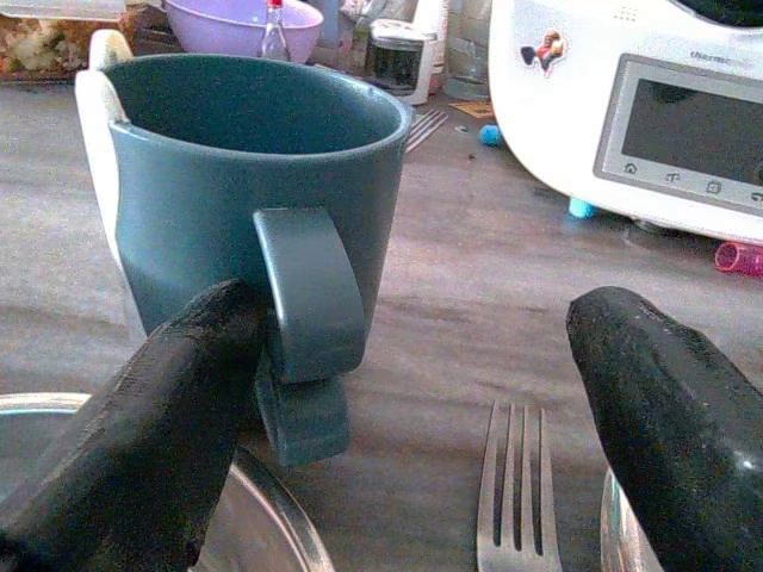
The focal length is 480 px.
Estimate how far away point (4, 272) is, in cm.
19.6
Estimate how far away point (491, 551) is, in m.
0.127
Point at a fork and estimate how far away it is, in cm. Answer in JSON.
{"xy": [498, 530], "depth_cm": 13.3}
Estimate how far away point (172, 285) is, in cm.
10.5
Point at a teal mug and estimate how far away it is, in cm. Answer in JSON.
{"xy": [250, 169], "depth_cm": 9.0}
